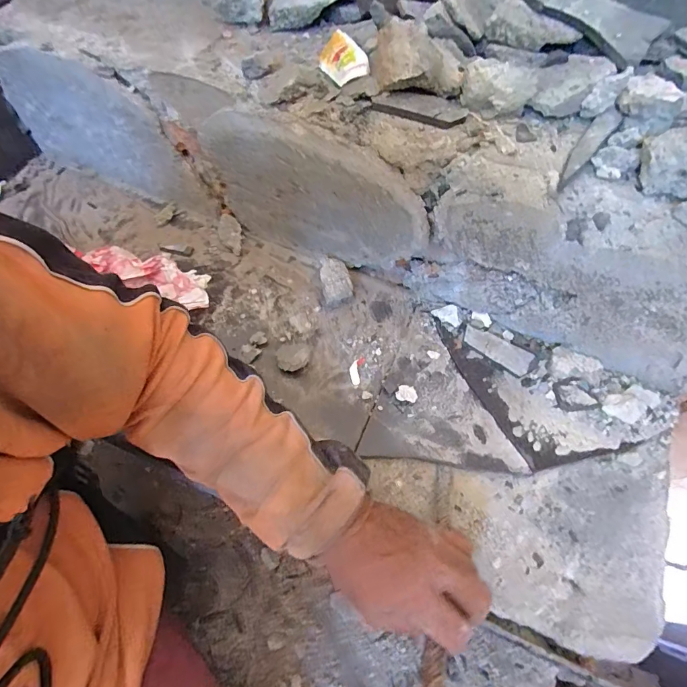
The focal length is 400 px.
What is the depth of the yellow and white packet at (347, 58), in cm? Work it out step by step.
Edges: (331, 35), (369, 73)
Actual span ≈ 5.2 cm
Span in pixels = √((369 − 331)² + (73 − 35)²) = 54 px
Depth = focal length × actual span / span in pixels = 400 × 5.2 / 54 = 38.5 cm
